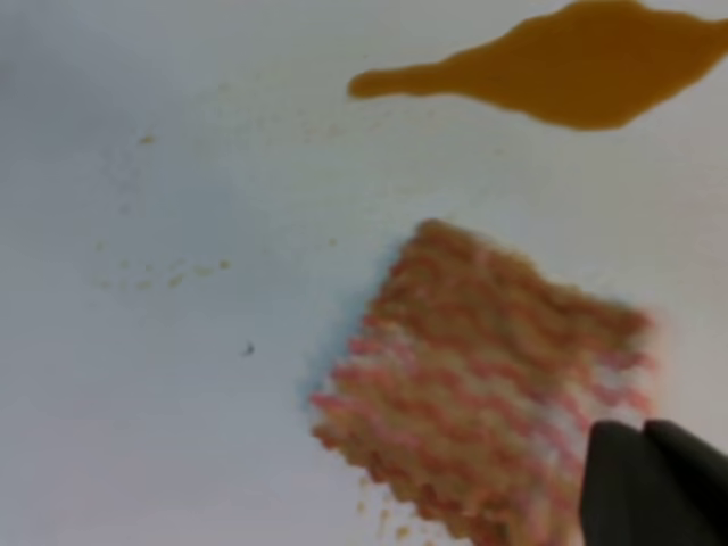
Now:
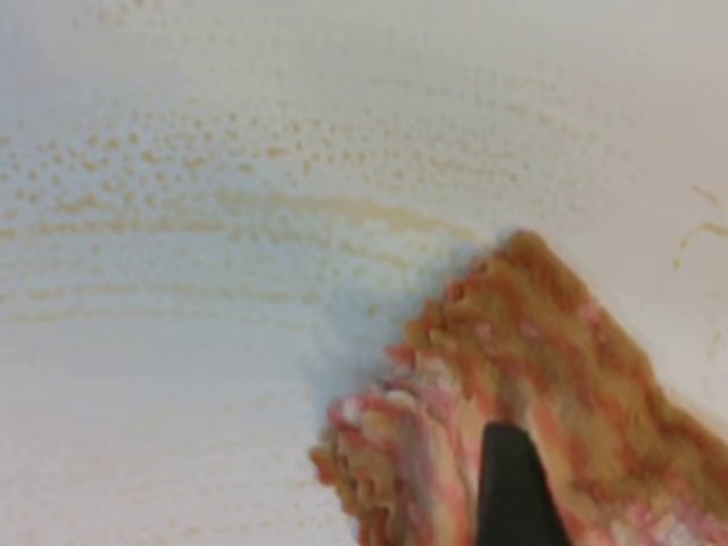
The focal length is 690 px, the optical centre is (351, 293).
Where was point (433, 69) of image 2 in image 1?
out of view
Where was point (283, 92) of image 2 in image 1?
out of view
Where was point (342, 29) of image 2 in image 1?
out of view
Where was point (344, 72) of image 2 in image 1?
out of view
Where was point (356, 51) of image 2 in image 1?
out of view
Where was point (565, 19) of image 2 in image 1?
out of view
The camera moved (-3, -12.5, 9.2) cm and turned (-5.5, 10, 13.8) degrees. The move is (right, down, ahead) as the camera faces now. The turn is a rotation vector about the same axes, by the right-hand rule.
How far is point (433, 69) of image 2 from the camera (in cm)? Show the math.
Same point in image 1: out of view, so can't triangulate
Estimated depth ≈ 22.0 cm
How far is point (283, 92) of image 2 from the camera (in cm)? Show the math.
Same point in image 1: out of view, so can't triangulate
Estimated depth ≈ 22.4 cm
